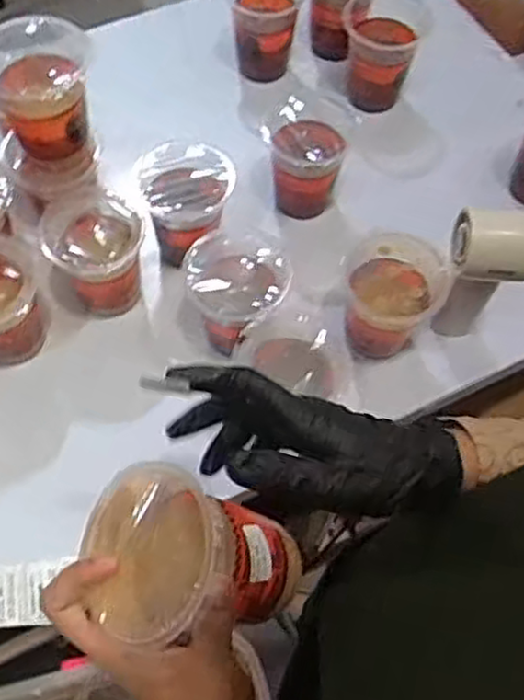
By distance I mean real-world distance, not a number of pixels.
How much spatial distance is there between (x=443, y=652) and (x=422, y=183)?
487 mm

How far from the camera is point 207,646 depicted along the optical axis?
12.84 inches

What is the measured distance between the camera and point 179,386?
1.397 feet

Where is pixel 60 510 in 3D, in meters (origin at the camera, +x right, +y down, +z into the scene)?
(-0.179, 0.142, 0.631)

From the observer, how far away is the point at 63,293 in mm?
681

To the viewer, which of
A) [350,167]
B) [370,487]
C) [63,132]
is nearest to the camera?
[370,487]

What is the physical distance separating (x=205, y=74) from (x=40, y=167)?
0.26 m

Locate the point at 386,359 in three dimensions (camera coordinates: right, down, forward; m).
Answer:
(0.115, 0.009, 0.676)

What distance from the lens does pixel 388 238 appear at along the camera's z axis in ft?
2.06

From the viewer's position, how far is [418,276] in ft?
2.08

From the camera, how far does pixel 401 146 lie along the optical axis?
0.82 metres

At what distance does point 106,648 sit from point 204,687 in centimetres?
5.3

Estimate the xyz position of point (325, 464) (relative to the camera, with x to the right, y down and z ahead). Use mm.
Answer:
(36, 64, 405)

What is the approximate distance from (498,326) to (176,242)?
320 millimetres

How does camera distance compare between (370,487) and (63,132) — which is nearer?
(370,487)

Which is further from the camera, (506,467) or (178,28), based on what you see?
(178,28)

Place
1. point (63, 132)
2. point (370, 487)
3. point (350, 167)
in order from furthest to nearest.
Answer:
point (350, 167) → point (63, 132) → point (370, 487)

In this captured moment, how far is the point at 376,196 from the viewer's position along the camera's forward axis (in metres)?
0.77

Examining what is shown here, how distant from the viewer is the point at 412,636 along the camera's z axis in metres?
0.48

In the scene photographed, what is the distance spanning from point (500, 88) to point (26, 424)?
2.068 feet

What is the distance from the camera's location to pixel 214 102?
0.82 metres

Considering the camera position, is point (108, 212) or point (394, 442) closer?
point (394, 442)

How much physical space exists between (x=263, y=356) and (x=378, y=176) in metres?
0.28
